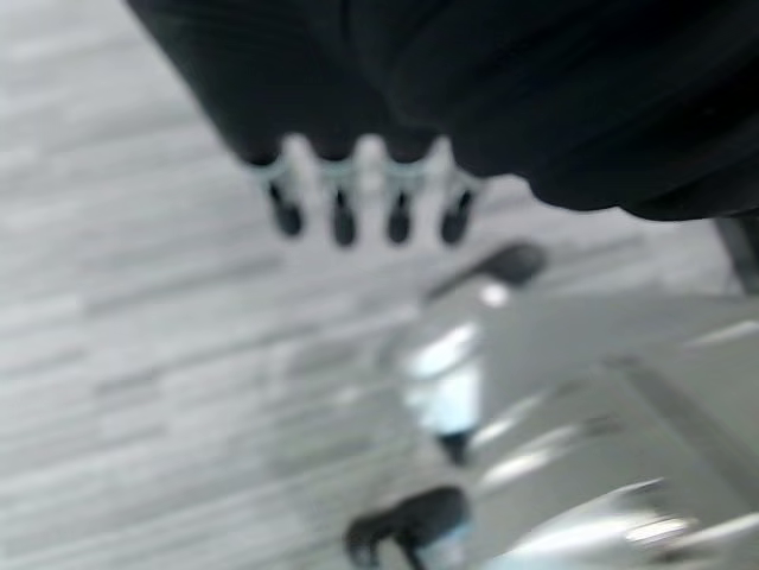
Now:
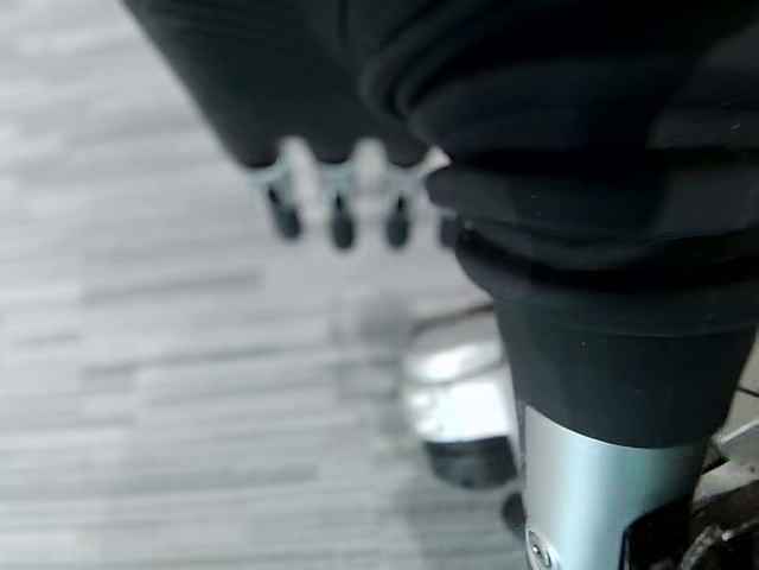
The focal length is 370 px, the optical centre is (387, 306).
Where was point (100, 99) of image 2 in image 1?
[76, 104]
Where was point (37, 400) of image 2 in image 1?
[43, 430]
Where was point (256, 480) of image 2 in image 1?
[308, 465]
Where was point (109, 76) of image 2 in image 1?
[84, 80]
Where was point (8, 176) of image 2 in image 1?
out of view
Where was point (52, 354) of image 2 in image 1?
[56, 376]
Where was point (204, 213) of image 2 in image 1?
[211, 207]
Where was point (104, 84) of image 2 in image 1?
[80, 89]
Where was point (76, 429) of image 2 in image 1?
[96, 452]
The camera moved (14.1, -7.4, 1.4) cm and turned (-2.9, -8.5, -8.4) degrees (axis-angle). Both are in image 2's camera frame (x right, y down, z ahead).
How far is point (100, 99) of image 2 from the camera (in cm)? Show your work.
Match in image 1: (76, 104)
Lens distortion: small
Without the rotation = (76, 104) rotated by (2.9, 8.5, 8.4) degrees = (183, 64)
Shift in x = 183 - 100 = 83 px
Pixels from centre = 183 - 387 = -204 px
Depth = (focal length * move right - pixels from centre * move ahead) / shift = (370 * 14.1 - (-204) * 1.4) / 83 = (5217 - (-285.6)) / 83 = 5502.6 / 83 = 66.3 cm
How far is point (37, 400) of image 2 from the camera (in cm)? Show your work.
Match in image 1: (43, 430)
Lens distortion: small
Without the rotation = (43, 430) rotated by (2.9, 8.5, 8.4) degrees = (126, 356)
Shift in x = 126 - 37 = 89 px
Pixels from centre = 126 - 387 = -261 px
Depth = (focal length * move right - pixels from centre * move ahead) / shift = (370 * 14.1 - (-261) * 1.4) / 89 = (5217 - (-365.4)) / 89 = 5582.4 / 89 = 62.7 cm
